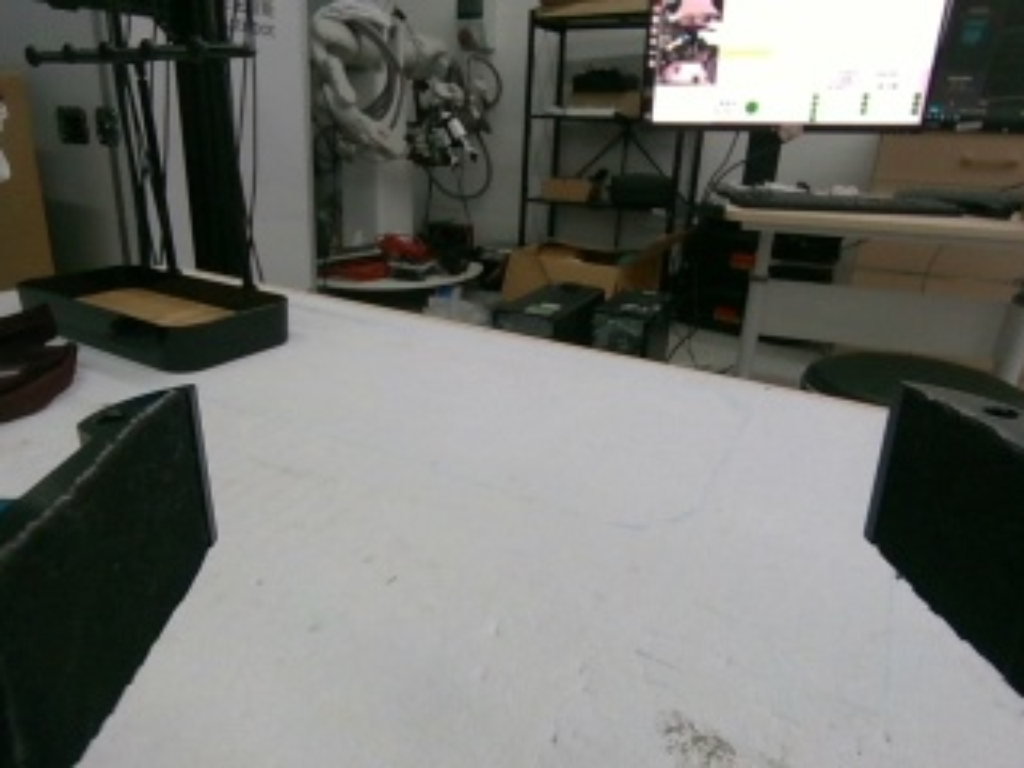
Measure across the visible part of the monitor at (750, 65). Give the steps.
Actual size ≈ 58.6 cm
Edges: (648, 65), (932, 65)
Size in the image = 932 - 648 = 284 px
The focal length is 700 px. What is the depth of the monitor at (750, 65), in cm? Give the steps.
Distance from the camera = focal length · actual size / size in the image = 700 · 58.6 / 284 = 144.4 cm
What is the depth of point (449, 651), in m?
0.208
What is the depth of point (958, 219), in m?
1.304
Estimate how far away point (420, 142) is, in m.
3.008
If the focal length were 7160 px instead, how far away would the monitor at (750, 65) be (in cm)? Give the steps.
Distance from the camera = focal length · actual size / size in the image = 7160 · 58.6 / 284 = 1477.4 cm
